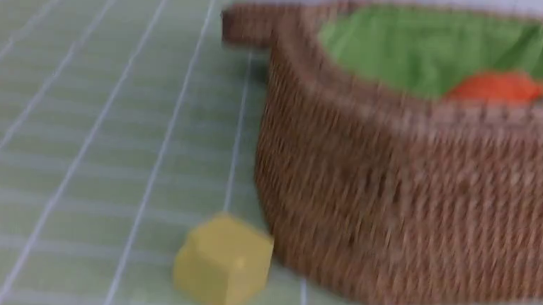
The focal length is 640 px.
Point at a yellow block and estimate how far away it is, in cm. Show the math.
Pixel: (222, 262)
Edges: (202, 304), (245, 223)
Span in pixels = sqrt((245 - 202)^2 + (304 - 223)^2) = 92 px
Actual span: about 4.5 cm
Depth = focal length * actual span / span in pixels = 640 * 4.5 / 92 = 31.3 cm
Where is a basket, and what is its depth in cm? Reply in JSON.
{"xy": [446, 204], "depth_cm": 29.8}
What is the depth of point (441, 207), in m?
0.30
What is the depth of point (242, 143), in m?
0.44
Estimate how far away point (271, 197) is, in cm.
34.8
